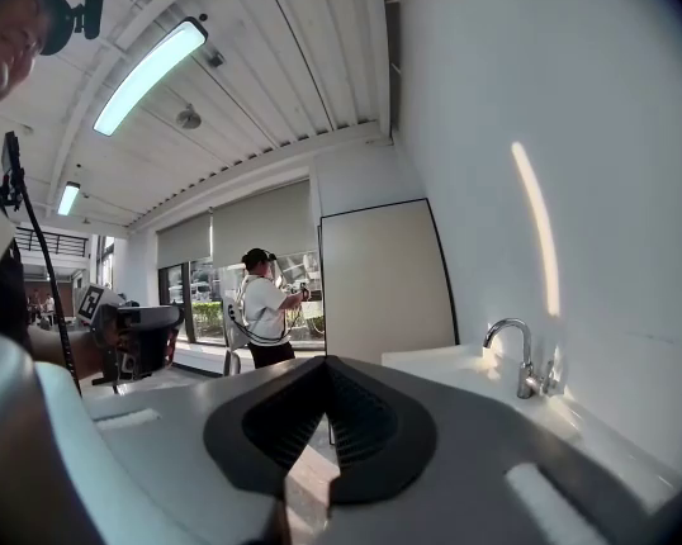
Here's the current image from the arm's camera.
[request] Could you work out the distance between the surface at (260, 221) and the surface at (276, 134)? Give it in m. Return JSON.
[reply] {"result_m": 1.132}
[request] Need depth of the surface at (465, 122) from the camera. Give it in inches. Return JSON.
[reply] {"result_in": 24.3}
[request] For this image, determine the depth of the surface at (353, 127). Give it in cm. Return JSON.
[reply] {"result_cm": 189.6}
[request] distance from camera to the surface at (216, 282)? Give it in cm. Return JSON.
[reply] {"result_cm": 261.4}
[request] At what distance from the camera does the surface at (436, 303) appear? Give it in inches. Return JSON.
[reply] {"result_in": 49.2}
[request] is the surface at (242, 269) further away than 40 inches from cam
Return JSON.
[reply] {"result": true}
